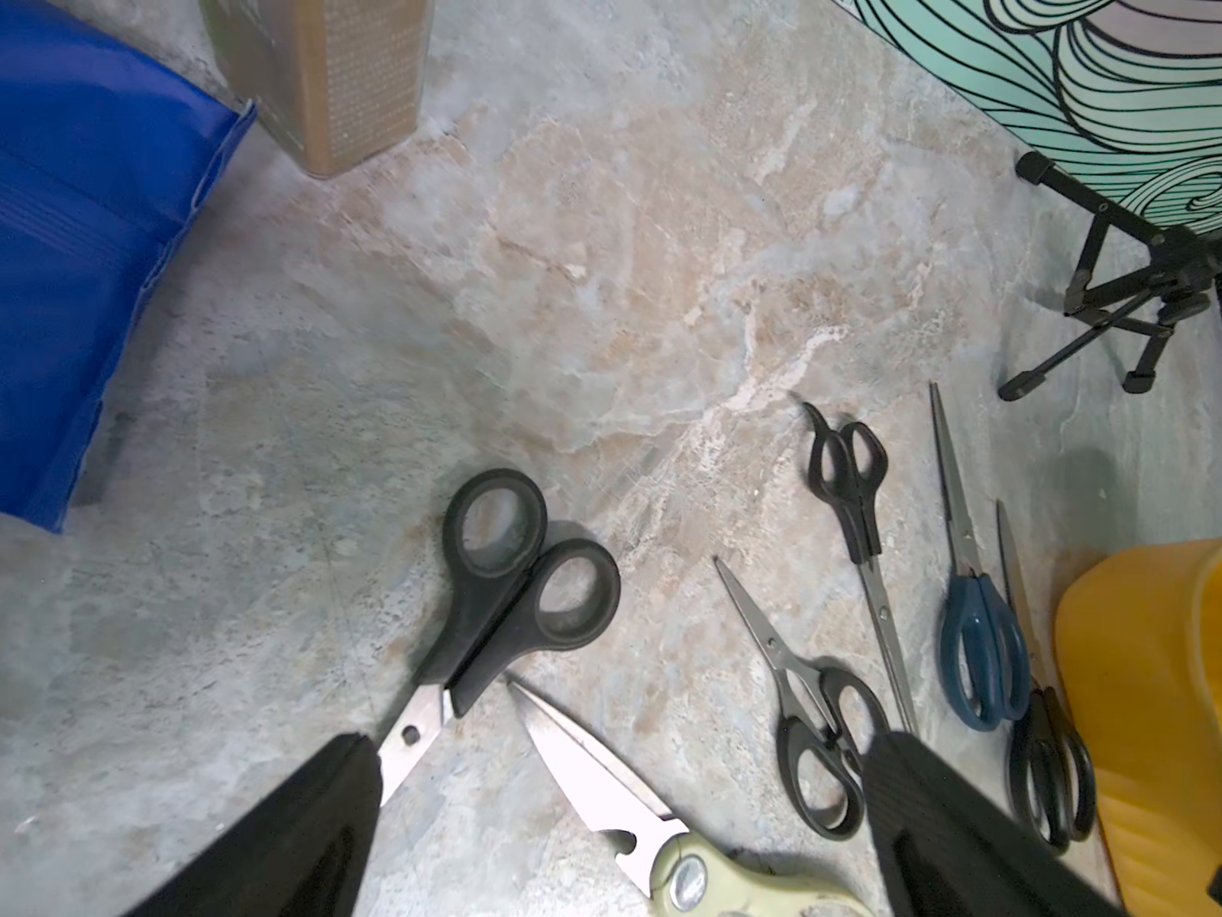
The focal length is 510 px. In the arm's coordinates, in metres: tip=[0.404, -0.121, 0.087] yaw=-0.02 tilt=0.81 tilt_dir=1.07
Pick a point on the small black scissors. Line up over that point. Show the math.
Small black scissors: at (827, 740)
Where the gripper would land: (514, 690)
Error right in the picture ≈ 0.135 m
Error up in the picture ≈ -0.028 m
Picture right, in the arm's axes = (cos(yaw), sin(yaw)) = (cos(-0.02), sin(-0.02)) = (1.000, -0.020)
Picture up, in the arm's axes = (-sin(yaw), cos(yaw)) = (0.020, 1.000)
Move = error right · picture right + error up · picture up = 0.135 · (1.000, -0.020) + (-0.028) · (0.020, 1.000) = (0.134, -0.031) m
New position = tip + move = (0.404, -0.121) + (0.134, -0.031) = (0.538, -0.152) m
Length of the move = √(0.134² + (-0.031)²) = 0.138 m
Lined up before the move (within 0.02 m)? 0.138 ≥ 0.02, so no
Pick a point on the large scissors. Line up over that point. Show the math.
Large scissors: at (502, 625)
Where the gripper would land: (514, 690)
Error right in the picture ≈ -0.007 m
Error up in the picture ≈ 0.019 m
Picture right, in the arm's axes = (cos(yaw), sin(yaw)) = (cos(-0.02), sin(-0.02)) = (1.000, -0.020)
Picture up, in the arm's axes = (-sin(yaw), cos(yaw)) = (0.020, 1.000)
Move = error right · picture right + error up · picture up = -0.007 · (1.000, -0.020) + 0.019 · (0.020, 1.000) = (-0.007, 0.019) m
New position = tip + move = (0.404, -0.121) + (-0.007, 0.019) = (0.397, -0.102) m
Length of the move = √((-0.007)² + 0.019²) = 0.02025 m
Lined up before the move (within 0.02 m)? 0.02025 ≥ 0.02, so no
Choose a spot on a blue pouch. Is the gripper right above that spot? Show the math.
Blue pouch: at (63, 154)
Where the gripper would land: (514, 690)
Error right in the picture ≈ -0.117 m
Error up in the picture ≈ 0.120 m
Picture right, in the arm's axes = (cos(yaw), sin(yaw)) = (cos(-0.02), sin(-0.02)) = (1.000, -0.020)
Picture up, in the arm's axes = (-sin(yaw), cos(yaw)) = (0.020, 1.000)
Move = error right · picture right + error up · picture up = -0.117 · (1.000, -0.020) + 0.120 · (0.020, 1.000) = (-0.115, 0.122) m
New position = tip + move = (0.404, -0.121) + (-0.115, 0.122) = (0.289, 0.001) m
Length of the move = √((-0.115)² + 0.122²) = 0.168 m
Lined up (within 0.02 m)? 0.168 ≥ 0.02, so no
